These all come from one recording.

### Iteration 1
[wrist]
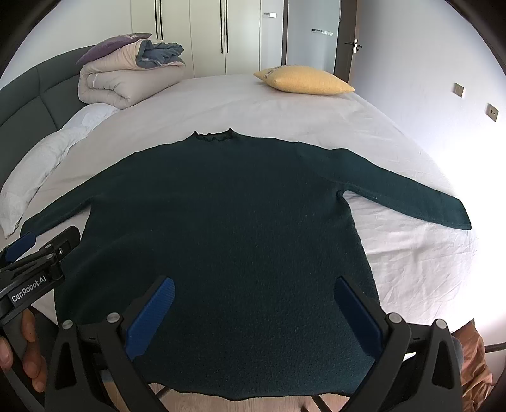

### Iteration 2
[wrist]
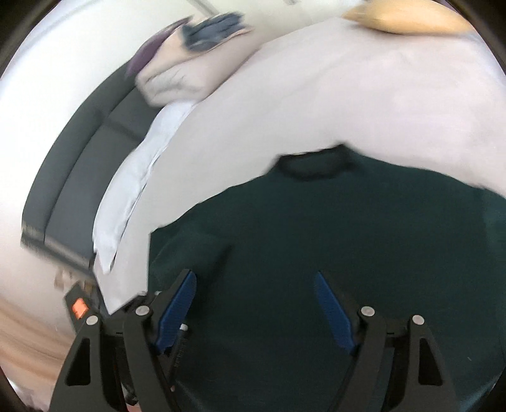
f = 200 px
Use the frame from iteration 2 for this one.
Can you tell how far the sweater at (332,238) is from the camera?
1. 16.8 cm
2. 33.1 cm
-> 1

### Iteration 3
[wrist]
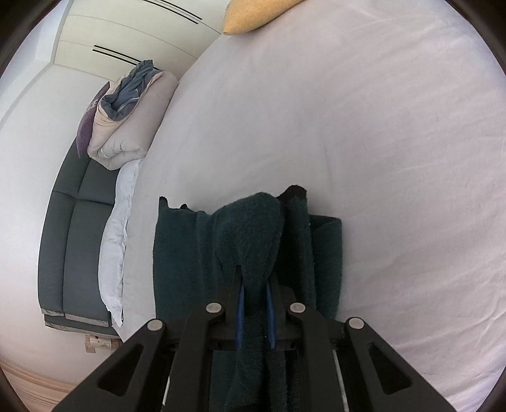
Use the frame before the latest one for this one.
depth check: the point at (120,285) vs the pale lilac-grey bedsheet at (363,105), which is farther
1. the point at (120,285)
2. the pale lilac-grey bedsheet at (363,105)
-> 1
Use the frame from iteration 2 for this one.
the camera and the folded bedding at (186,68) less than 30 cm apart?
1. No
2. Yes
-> 1
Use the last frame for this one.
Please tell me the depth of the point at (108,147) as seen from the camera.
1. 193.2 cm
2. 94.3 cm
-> 2
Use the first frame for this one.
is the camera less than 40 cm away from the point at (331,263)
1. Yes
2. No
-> 1
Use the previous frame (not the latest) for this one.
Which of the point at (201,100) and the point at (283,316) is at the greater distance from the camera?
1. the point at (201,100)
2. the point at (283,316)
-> 1
